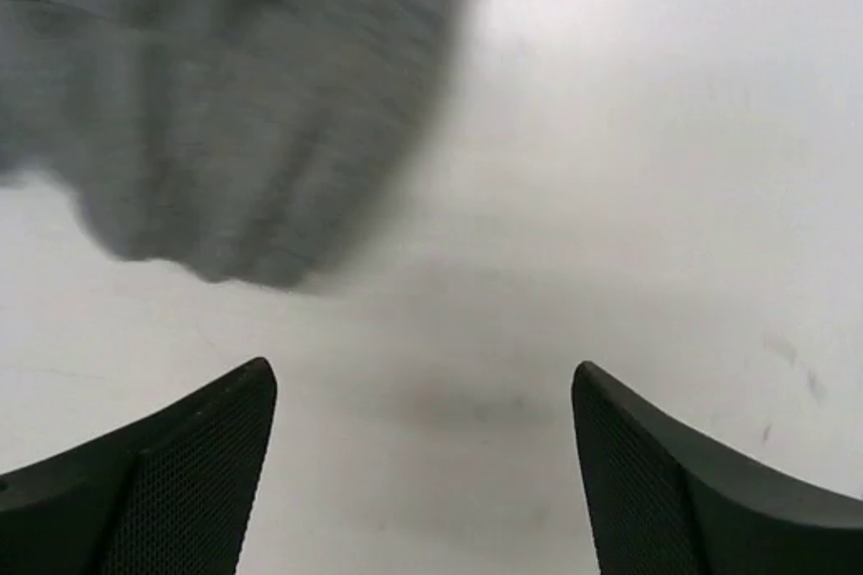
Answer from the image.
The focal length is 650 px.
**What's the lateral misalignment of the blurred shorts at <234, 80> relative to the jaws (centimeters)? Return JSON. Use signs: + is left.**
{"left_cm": 6.7}

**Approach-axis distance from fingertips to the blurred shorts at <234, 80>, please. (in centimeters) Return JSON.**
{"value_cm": 11.5}

